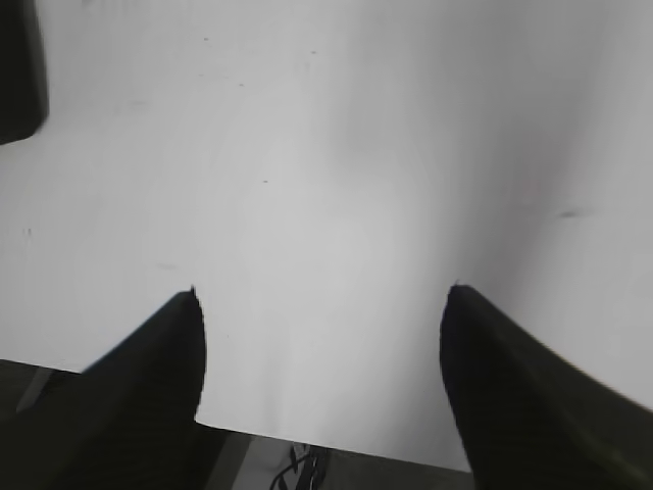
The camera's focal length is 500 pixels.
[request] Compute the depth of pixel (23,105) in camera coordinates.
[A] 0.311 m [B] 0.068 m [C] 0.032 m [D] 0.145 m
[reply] A
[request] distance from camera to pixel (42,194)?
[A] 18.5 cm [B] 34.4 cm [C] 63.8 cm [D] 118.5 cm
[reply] B
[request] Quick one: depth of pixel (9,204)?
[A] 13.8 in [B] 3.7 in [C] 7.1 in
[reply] A
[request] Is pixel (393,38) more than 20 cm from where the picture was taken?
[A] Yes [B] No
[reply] A
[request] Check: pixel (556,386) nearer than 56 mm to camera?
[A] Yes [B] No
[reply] B
